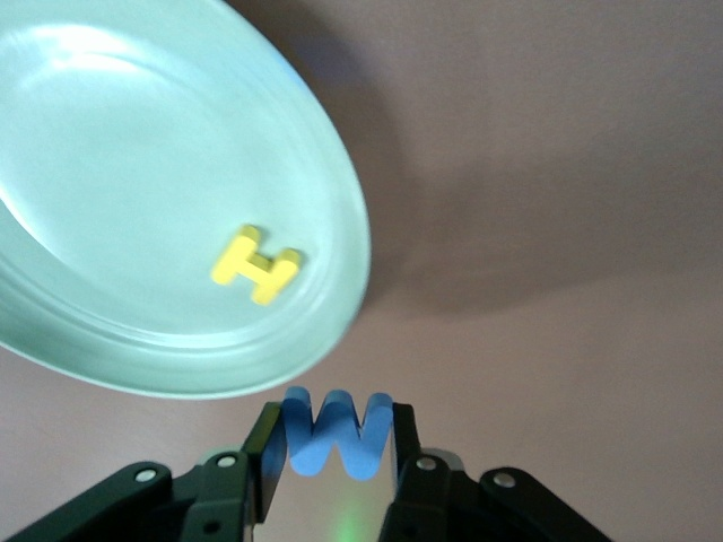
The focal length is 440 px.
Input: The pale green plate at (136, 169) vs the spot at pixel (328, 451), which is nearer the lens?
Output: the spot at pixel (328, 451)
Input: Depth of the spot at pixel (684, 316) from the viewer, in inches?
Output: 8 in
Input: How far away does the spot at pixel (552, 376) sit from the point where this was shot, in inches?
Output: 10 in
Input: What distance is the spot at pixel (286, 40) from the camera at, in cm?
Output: 14 cm
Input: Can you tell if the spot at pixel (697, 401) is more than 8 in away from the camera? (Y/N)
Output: Y
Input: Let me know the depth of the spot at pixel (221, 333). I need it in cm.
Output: 22 cm
